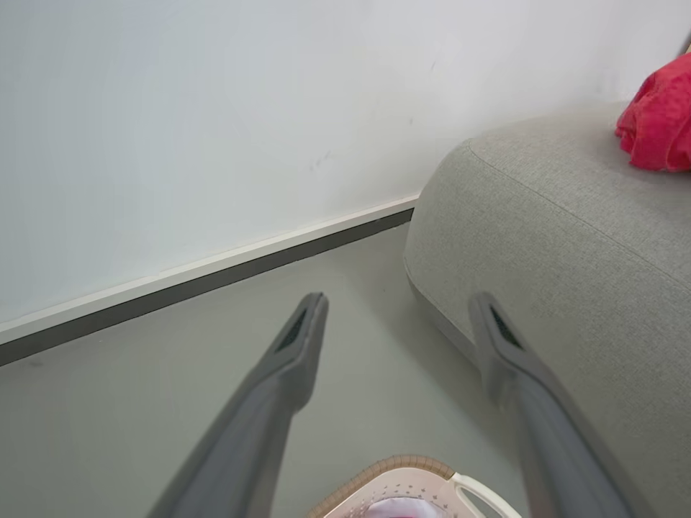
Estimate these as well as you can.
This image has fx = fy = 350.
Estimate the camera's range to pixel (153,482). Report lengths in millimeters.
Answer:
Pixel (153,482) sits about 426mm away.
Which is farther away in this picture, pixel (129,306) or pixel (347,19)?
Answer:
Pixel (129,306) is farther.
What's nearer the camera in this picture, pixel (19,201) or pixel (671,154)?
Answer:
I'd say pixel (671,154).
